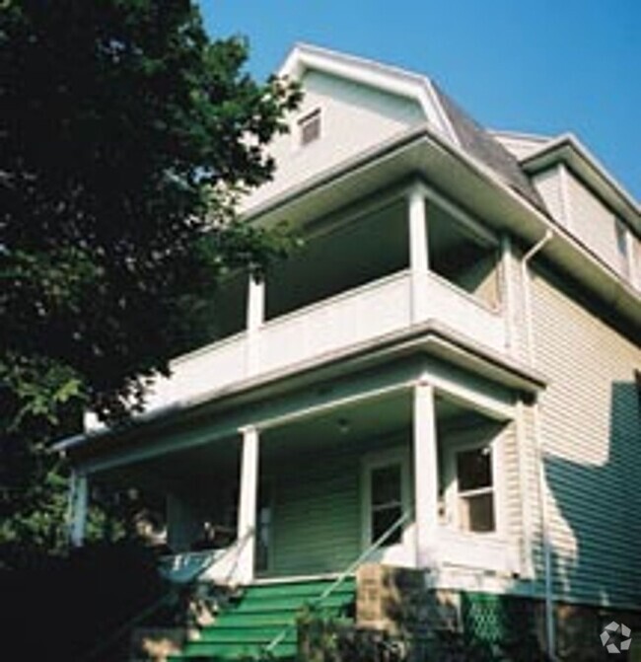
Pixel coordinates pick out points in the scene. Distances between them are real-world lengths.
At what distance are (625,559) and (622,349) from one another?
4449mm

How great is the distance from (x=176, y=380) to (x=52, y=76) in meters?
7.46

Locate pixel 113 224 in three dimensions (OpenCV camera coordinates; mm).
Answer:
(-2364, -1219, 9969)

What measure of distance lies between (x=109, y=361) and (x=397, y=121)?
7796mm

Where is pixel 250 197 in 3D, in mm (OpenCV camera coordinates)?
(-1403, -2686, 17578)

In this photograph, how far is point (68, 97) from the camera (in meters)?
9.09

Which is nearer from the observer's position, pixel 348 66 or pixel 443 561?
pixel 443 561

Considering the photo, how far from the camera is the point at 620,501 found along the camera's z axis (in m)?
14.7

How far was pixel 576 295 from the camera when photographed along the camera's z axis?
614 inches

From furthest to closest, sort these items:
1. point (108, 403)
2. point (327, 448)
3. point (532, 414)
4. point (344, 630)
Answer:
point (327, 448), point (532, 414), point (108, 403), point (344, 630)

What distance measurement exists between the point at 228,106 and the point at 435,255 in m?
5.49

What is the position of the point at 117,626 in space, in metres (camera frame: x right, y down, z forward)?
(-2.94, 4.29, 12.64)

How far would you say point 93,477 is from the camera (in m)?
17.9

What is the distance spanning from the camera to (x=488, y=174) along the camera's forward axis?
12.5m

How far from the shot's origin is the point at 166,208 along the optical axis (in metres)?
10.1

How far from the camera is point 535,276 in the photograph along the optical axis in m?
14.4

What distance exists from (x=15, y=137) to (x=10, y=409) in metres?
2.87

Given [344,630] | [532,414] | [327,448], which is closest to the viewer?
[344,630]

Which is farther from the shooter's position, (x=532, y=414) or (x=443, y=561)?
(x=532, y=414)

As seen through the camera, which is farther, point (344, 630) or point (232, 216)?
point (232, 216)

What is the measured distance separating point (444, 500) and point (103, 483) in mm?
9720

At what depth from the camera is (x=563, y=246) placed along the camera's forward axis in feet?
47.3

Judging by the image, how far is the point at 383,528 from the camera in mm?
14312
